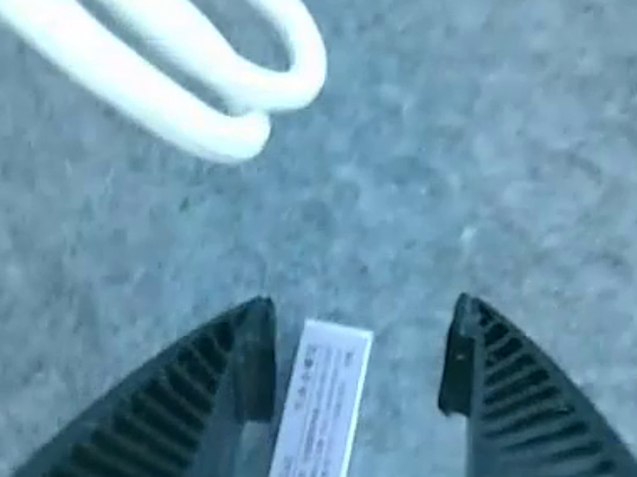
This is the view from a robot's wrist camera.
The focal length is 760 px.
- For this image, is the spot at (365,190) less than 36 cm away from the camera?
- Yes
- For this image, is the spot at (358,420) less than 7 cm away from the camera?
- No
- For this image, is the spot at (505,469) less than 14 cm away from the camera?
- Yes
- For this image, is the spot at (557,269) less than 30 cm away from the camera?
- Yes
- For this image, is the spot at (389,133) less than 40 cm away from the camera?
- Yes
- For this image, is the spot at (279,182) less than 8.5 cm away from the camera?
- No
